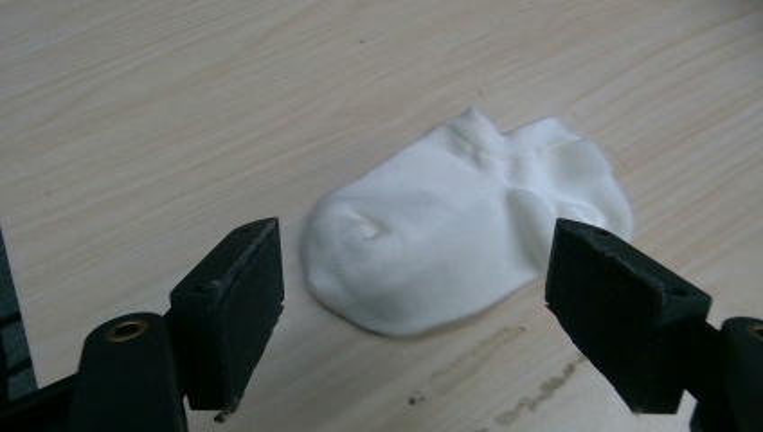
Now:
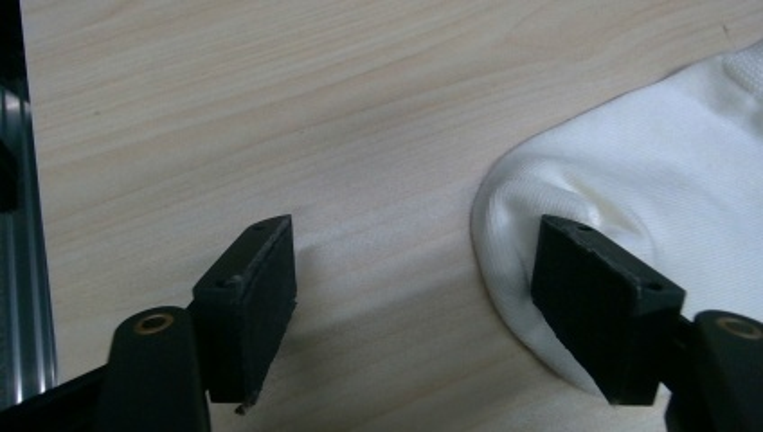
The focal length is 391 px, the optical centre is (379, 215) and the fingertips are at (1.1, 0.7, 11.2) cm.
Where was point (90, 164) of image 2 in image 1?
[46, 230]
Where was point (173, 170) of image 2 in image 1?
[110, 226]
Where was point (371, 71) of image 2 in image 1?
[247, 142]
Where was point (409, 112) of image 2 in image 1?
[274, 168]
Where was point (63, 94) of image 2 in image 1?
[19, 181]
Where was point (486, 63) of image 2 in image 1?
[327, 129]
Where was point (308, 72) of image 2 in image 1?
[203, 148]
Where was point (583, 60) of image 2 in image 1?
[391, 120]
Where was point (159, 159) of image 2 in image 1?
[98, 220]
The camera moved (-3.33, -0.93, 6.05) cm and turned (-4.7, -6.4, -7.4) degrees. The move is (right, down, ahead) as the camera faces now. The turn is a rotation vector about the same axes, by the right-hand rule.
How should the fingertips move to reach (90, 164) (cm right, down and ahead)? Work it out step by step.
Match in image 1: (46, 230)
Lens distortion: small
Without the rotation = (46, 230) rotated by (4.7, 6.4, 7.4) degrees = (116, 161)
Disparity in x = 116 - 90 = 26 px
Pixels from centre = 116 - 379 = -263 px
Depth = (focal length * move right - pixels from centre * move ahead) / disparity = (391 * (-3.33) - (-263) * 6.05) / 26 = (-1302.03 - (-1591.15)) / 26 = 289.12 / 26 = 11.1 cm
Right of the camera = (x - centre x) * depth / focal length = (90 - 379) * 11.1 / 391 = -8.2 cm
Down from the camera = (y - centre y) * depth / focal length = (164 - 215) * 11.1 / 391 = -1.4 cm
From the fingertips = (right, down, depth) - fingertips = (-8.2, -1.4, 11.1) - (1.1, 0.7, 11.2) = (-9.3, -2.1, -0.1) cm
Between the fingers? no
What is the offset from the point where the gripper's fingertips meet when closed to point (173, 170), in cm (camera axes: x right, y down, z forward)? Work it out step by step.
Match in image 1: (110, 226)
Lens distortion: small
Without the rotation = (110, 226) rotated by (4.7, 6.4, 7.4) degrees = (172, 164)
Disparity in y = 164 - 170 = -6 px, too small to triangulate
Depth: about 11.8 cm
Right of the camera = (x - centre x) * depth / focal length = (173 - 379) * 11.8 / 391 = -6.2 cm
Down from the camera = (y - centre y) * depth / focal length = (170 - 215) * 11.8 / 391 = -1.4 cm
From the fingertips = (right, down, depth) - fingertips = (-6.2, -1.4, 11.8) - (1.1, 0.7, 11.2) = (-7.3, -2.1, 0.6) cm
Between the fingers? no
